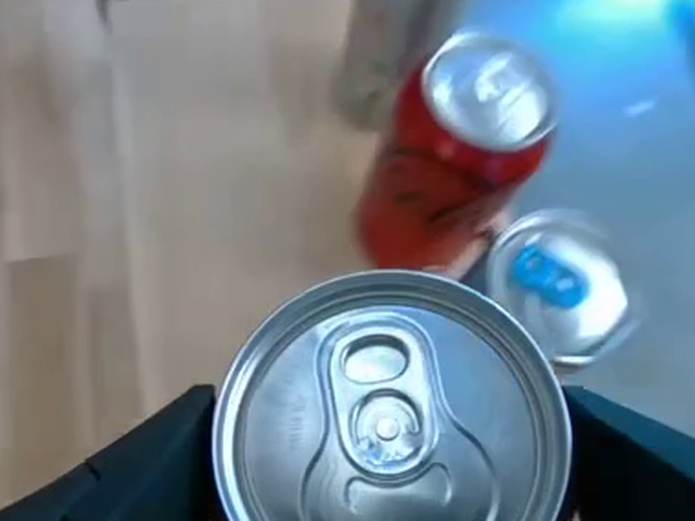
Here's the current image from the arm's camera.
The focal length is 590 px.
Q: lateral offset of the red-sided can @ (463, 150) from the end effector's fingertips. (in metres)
About 0.034 m to the right, I think.
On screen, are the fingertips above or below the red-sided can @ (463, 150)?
The fingertips appear below the red-sided can @ (463, 150) in the photo.
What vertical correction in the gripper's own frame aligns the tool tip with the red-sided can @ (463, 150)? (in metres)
Go 0.034 m up.
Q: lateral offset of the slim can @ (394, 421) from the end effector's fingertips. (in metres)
About 0.003 m to the left, I think.
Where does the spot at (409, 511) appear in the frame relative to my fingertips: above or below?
In the frame, the spot at (409, 511) is below the fingertips.
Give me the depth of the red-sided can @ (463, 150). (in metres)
That's 0.224 m.
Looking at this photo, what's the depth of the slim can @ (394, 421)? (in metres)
Estimated at 0.090 m.
